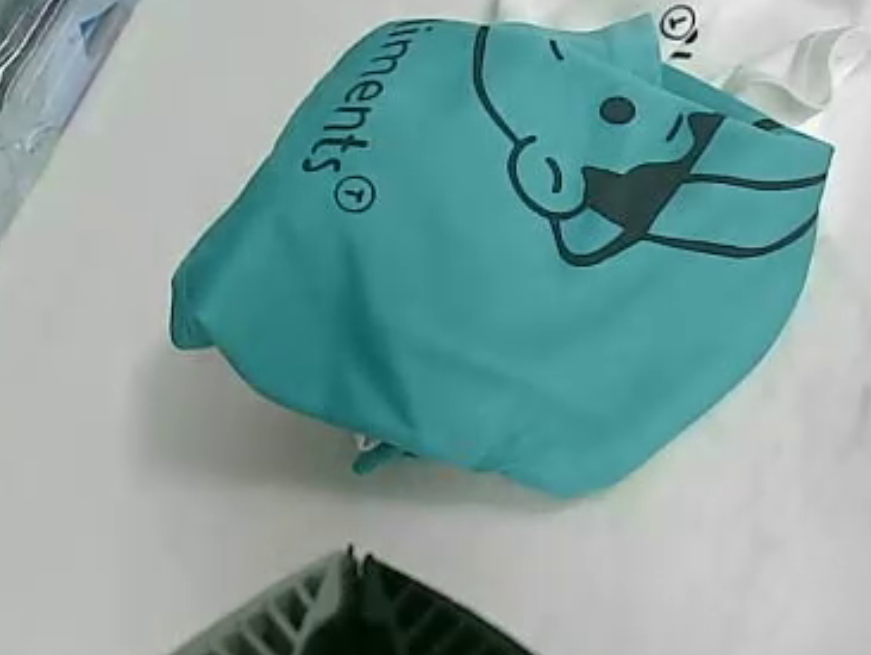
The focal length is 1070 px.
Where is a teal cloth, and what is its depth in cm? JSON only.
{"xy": [517, 246], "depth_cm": 30.8}
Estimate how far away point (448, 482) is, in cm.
33.6
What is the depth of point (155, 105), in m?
0.47
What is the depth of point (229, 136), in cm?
44.2
